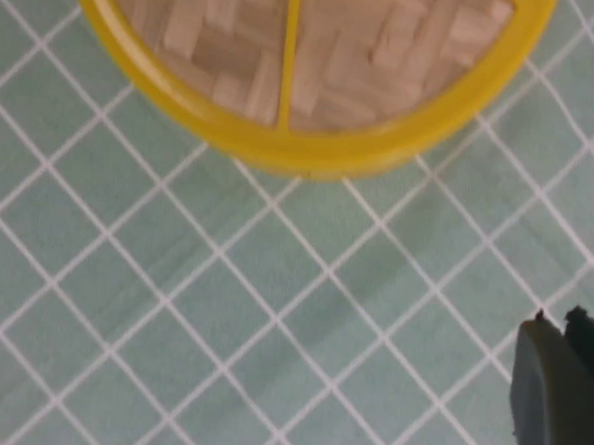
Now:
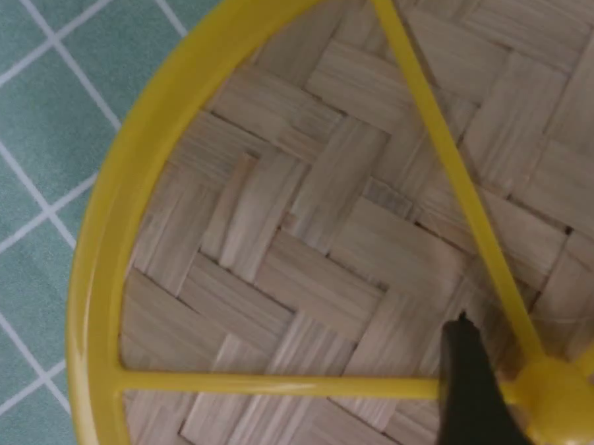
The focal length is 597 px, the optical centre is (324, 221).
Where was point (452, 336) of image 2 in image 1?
on the gripper
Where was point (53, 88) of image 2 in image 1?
out of view
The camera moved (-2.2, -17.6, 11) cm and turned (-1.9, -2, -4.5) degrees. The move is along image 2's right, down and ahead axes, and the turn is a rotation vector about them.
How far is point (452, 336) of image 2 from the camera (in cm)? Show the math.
Match in image 1: it moves with the camera, so can't triangulate
Estimated depth ≈ 10.4 cm
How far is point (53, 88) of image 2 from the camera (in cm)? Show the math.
Match in image 1: out of view, so can't triangulate
Estimated depth ≈ 22.3 cm
